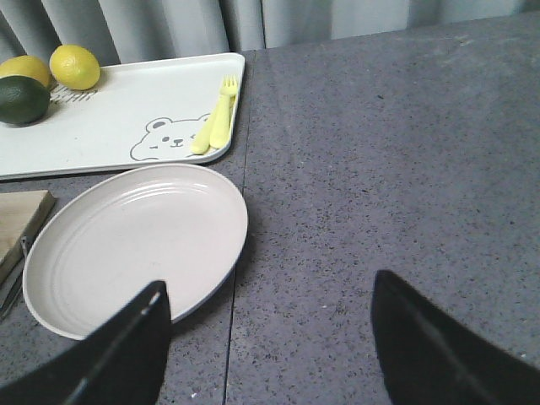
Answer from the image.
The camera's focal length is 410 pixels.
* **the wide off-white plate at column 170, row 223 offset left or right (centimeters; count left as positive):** 10.1
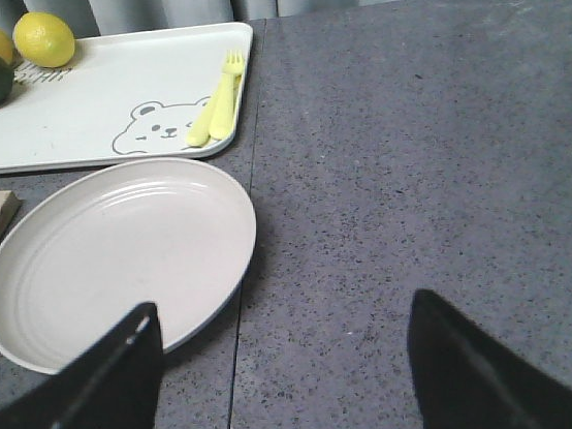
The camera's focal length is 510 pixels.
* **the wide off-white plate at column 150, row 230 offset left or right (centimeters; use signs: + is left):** 11.1
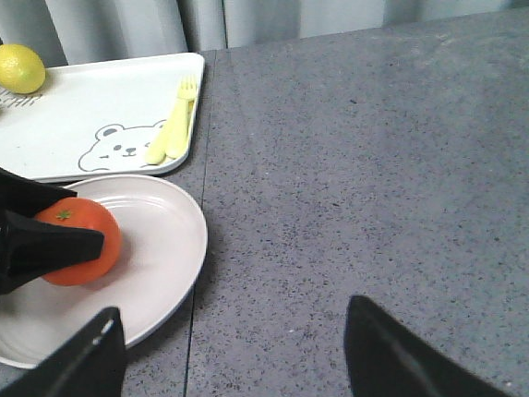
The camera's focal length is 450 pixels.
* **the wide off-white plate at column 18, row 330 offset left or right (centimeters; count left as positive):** 16.7
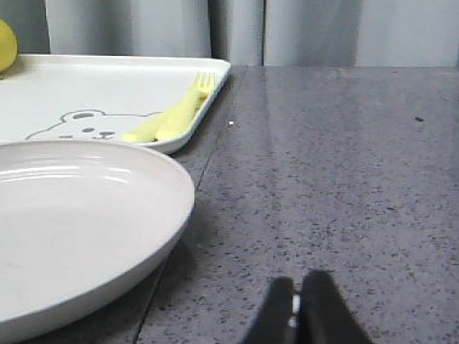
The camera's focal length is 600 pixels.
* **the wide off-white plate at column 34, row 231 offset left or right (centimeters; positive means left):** 14.9
